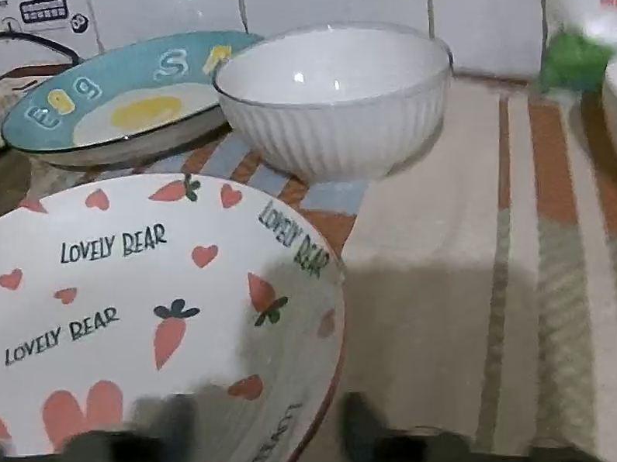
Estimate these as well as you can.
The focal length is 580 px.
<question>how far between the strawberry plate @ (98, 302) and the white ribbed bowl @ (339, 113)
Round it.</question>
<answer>5 inches</answer>
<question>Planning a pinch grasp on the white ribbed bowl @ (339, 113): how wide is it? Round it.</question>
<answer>4 inches</answer>
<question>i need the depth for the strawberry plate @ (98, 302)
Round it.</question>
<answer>10 inches</answer>
